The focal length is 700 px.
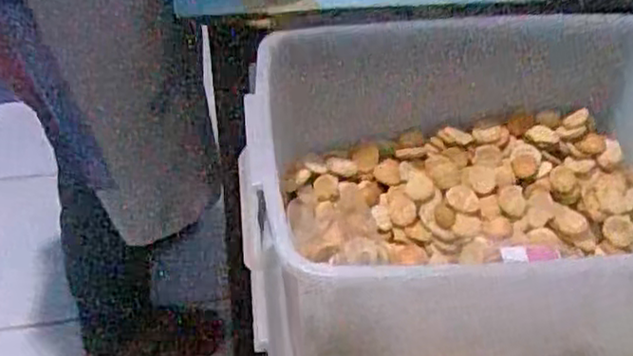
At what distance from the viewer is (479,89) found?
0.825 m

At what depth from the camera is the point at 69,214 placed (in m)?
1.055

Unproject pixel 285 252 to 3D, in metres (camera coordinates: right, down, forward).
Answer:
(-0.023, 0.056, 0.528)

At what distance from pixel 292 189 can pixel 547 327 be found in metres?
0.323

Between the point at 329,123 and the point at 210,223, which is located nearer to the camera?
the point at 329,123

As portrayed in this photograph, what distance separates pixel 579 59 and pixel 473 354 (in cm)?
37.6

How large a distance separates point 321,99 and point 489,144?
0.672 feet

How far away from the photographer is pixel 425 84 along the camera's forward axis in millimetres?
820

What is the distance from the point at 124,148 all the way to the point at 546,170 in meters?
0.551

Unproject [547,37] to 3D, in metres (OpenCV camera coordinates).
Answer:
(0.263, -0.160, 0.789)

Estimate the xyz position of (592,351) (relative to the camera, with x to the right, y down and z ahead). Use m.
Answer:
(0.257, 0.161, 0.656)

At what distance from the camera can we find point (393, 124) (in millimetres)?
850

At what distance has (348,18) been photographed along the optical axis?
72.7 centimetres

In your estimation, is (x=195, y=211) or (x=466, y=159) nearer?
(x=466, y=159)

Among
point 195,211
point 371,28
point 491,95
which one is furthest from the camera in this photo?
point 195,211

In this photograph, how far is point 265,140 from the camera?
0.710 m

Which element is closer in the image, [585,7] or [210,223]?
[585,7]

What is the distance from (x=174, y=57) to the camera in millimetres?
819

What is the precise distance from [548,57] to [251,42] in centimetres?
34.2

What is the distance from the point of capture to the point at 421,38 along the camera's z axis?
769 mm

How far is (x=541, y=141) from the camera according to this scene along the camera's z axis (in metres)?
0.820

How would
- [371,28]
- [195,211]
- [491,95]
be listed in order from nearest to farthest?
[371,28] → [491,95] → [195,211]

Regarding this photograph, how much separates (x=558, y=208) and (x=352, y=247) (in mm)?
323
